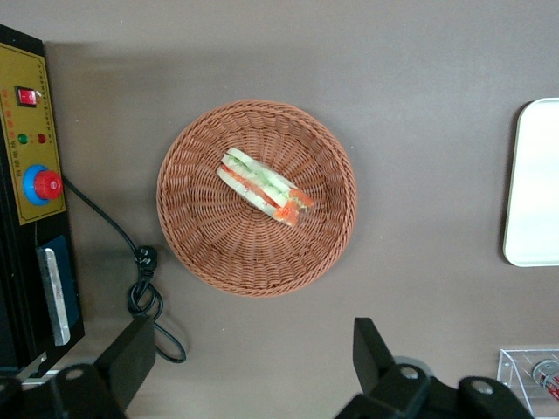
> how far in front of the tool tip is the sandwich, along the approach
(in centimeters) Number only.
28.0
